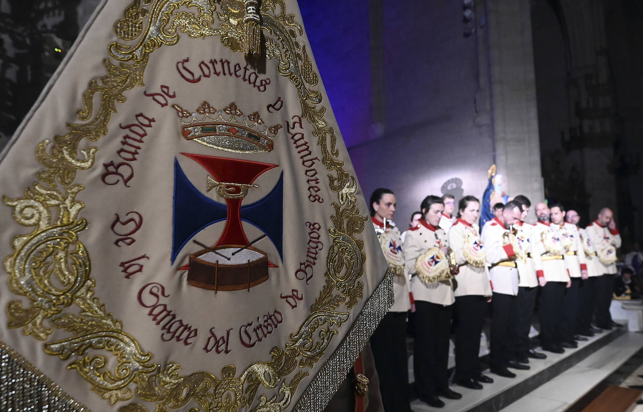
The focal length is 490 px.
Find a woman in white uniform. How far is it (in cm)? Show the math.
Location: (396, 314)
Edge pixels: (386, 189), (396, 410)
Span in pixels = sqrt((396 - 386)^2 + (410 - 189)^2) = 221 px
Physical span: about 158.8 cm
Depth = focal length * physical span / span in pixels = 490 * 158.8 / 221 = 352.1 cm
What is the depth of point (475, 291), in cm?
414.4
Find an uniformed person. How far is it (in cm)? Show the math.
Location: (430, 301)
Edge pixels: (428, 195), (434, 405)
Span in pixels = sqrt((434 - 428)^2 + (405 - 195)^2) = 210 px
Physical span: about 162.8 cm
Depth = focal length * physical span / span in pixels = 490 * 162.8 / 210 = 379.9 cm
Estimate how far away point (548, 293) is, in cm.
553.3
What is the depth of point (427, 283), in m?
3.81
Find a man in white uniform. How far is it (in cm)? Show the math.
Location: (503, 288)
Edge pixels: (505, 204), (505, 377)
Span in pixels = 377 - 204 = 173 px
Physical span: about 161.7 cm
Depth = focal length * physical span / span in pixels = 490 * 161.7 / 173 = 458.0 cm
